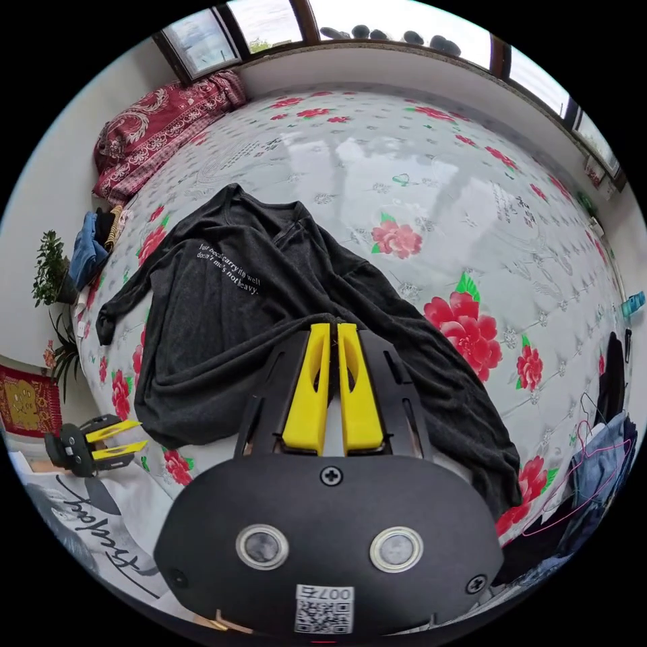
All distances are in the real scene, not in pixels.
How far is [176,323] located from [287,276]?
0.204 metres

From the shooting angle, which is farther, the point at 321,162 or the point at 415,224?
the point at 321,162

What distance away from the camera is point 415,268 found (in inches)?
9.21

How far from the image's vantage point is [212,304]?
0.831 ft

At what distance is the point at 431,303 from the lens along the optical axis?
22.2 centimetres

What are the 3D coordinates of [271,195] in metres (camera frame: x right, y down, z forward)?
(-0.102, -0.261, 0.301)

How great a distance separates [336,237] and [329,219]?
40 mm

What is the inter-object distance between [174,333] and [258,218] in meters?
0.240

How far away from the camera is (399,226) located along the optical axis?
250 millimetres

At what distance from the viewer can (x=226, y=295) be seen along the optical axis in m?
0.247

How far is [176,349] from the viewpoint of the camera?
0.805 ft

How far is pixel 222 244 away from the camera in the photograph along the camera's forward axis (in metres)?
0.268

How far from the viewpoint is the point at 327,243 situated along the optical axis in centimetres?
24.3

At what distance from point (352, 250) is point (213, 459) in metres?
0.363

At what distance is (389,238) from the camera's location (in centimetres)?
24.8

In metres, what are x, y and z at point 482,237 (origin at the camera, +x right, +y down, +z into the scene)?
(0.270, -0.161, 0.232)

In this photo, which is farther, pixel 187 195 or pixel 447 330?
pixel 187 195

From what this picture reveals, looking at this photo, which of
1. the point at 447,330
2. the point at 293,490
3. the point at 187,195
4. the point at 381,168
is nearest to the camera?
the point at 293,490

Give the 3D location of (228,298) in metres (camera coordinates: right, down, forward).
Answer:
(-0.135, -0.048, 0.246)

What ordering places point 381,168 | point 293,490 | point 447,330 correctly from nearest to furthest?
point 293,490 → point 447,330 → point 381,168

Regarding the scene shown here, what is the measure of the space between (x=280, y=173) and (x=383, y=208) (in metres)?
0.243

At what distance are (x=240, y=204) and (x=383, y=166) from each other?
0.296 meters

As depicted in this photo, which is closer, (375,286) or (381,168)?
(375,286)
